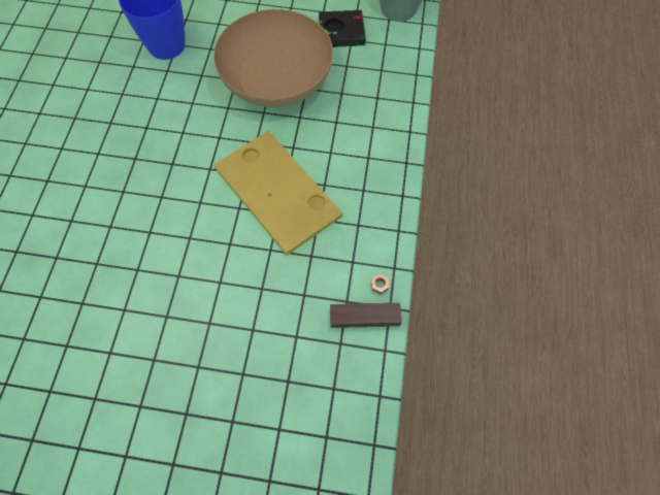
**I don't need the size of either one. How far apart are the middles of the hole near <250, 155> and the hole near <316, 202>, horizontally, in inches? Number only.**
4.3

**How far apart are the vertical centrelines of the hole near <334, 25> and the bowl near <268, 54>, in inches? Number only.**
4.7

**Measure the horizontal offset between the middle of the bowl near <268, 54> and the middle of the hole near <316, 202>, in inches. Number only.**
8.4

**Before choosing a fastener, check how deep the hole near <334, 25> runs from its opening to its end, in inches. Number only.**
0.3

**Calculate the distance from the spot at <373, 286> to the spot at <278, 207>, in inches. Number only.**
6.0

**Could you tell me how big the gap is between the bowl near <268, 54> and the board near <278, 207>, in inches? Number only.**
1.2

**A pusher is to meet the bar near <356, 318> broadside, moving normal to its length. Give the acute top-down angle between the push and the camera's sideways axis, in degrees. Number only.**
87

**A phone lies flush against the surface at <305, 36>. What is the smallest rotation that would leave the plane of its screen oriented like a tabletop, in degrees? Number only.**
53

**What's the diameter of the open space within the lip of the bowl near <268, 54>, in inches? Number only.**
6.1

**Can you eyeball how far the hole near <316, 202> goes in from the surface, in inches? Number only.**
0.2

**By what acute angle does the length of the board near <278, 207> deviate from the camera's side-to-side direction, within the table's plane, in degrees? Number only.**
52

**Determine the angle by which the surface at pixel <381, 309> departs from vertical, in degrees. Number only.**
90

